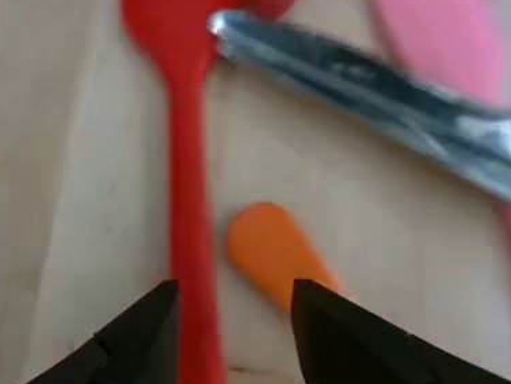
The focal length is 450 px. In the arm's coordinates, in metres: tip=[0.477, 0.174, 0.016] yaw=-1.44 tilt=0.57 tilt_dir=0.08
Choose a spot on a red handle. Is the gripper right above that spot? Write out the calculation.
Red handle: pixel (192, 230)
Spot straight below the gripper: (237, 307)
Gap right in the image ≈ -0.013 m
Gap up in the image ≈ 0.021 m
Image right, in the arm's axes = (cos(yaw), sin(yaw)) = (cos(-1.44), sin(-1.44)) = (0.130, -0.991)
Image up, in the arm's axes = (-sin(yaw), cos(yaw)) = (0.991, 0.130)
Move = gap right × image right + gap up × image up = -0.013 × (0.130, -0.991) + 0.021 × (0.991, 0.130) = (0.019, 0.016) m
Goal = tip + move = (0.477, 0.174) + (0.019, 0.016) = (0.496, 0.190) m
Length of the move = √(0.019² + 0.016²) = 0.025 m
Lined up (within 0.02 m)? 0.025 ≥ 0.02, so no
